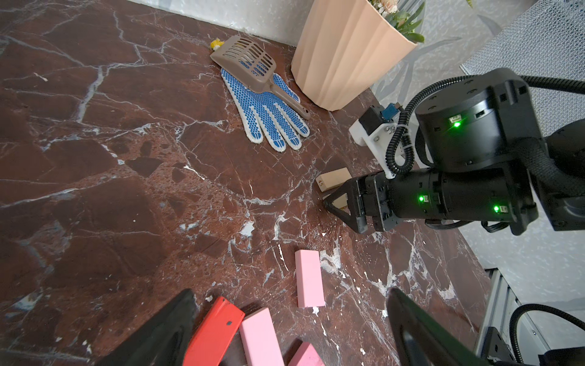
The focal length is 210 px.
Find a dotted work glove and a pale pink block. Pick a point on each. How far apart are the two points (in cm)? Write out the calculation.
Dotted work glove: at (265, 112), depth ≈ 34.9 cm
Pale pink block: at (257, 328), depth ≈ 19.7 cm
Gap in the image plane ≈ 24.2 cm
Depth gap = 34.9 - 19.7 = 15.2 cm
Total distance = sqrt(gap in the image plane^2 + depth gap^2) = sqrt(24.2^2 + 15.2^2) = 28.6 cm
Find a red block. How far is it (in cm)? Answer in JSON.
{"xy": [210, 342], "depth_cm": 17.6}
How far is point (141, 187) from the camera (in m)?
0.212
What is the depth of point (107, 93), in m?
0.236
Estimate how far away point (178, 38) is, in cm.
32.9
